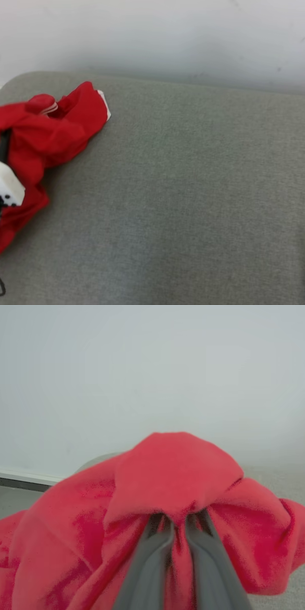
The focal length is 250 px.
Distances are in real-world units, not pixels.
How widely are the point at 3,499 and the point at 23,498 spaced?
0.06 m

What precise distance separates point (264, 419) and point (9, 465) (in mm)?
712

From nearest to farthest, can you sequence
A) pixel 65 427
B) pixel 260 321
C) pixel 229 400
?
pixel 260 321 → pixel 229 400 → pixel 65 427

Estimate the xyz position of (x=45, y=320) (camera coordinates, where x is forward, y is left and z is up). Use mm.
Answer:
(470, 197, 253)

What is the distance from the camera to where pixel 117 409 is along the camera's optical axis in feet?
1.82

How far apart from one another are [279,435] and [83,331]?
44.0 cm

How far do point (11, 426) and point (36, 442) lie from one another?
69 mm

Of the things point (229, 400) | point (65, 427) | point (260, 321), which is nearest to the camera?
point (260, 321)

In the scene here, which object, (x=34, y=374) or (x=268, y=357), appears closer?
(x=268, y=357)

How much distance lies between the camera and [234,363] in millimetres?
441

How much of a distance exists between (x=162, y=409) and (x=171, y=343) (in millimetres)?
135

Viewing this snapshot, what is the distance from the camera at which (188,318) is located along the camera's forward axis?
0.41m

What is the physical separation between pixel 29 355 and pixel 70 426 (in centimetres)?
17.0

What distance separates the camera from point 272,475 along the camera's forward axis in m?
0.34

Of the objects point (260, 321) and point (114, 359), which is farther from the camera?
point (114, 359)

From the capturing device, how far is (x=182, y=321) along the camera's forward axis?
1.376 feet

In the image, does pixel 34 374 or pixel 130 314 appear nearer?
pixel 130 314

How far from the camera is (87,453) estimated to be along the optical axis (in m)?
0.66

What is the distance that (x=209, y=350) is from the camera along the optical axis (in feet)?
1.44

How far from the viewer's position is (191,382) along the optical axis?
48.1cm

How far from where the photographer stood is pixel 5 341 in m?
0.51

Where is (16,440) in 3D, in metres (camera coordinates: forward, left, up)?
(0.684, 0.361, 0.046)

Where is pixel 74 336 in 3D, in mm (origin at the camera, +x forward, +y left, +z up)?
(476, 145, 226)
